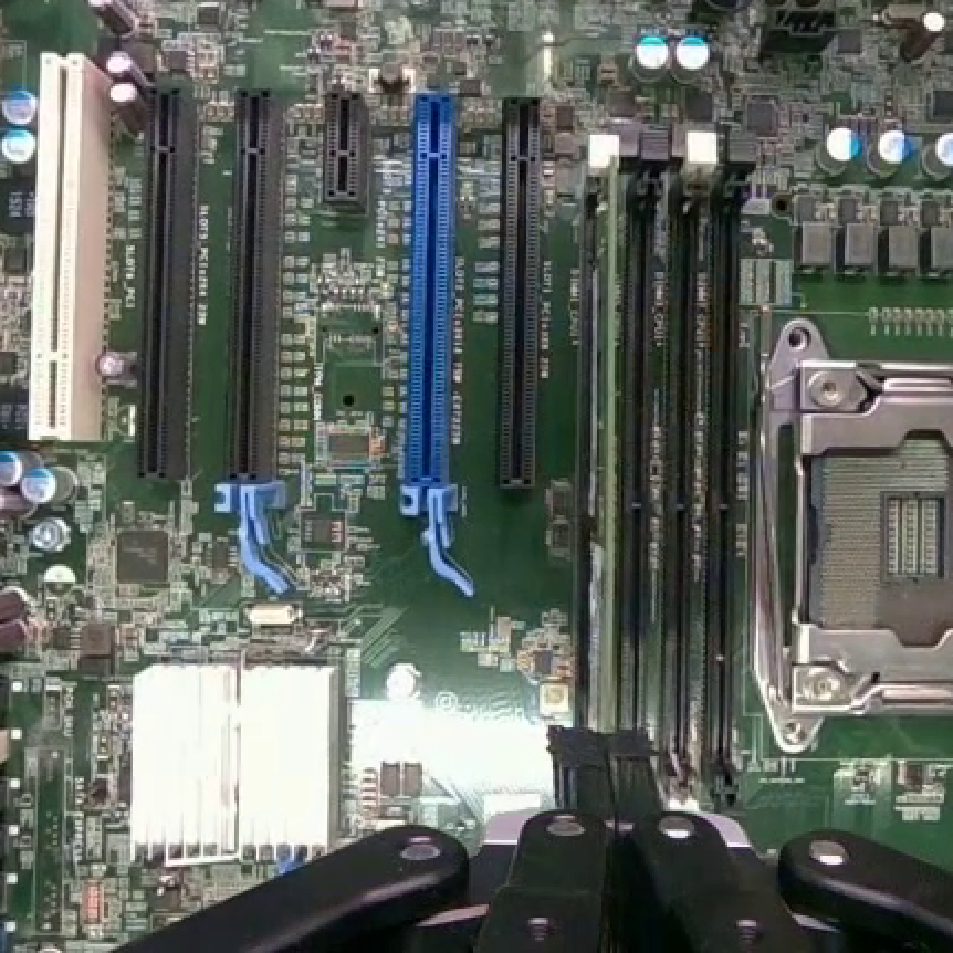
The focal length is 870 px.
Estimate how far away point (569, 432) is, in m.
0.209
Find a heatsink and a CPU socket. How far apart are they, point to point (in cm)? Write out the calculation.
Heatsink: pixel (235, 781), depth ≈ 19.5 cm
CPU socket: pixel (918, 578), depth ≈ 20.8 cm
Gap across the image ≈ 16.5 cm
Depth gap = 20.8 - 19.5 = 1.3 cm
Distance = √(gap across the image² + depth gap²) = √(16.5² + 1.3²) = 16.6 cm
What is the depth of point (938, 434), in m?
0.206
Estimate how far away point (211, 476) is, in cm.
20.6
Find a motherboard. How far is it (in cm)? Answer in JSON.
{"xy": [702, 323], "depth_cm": 20.9}
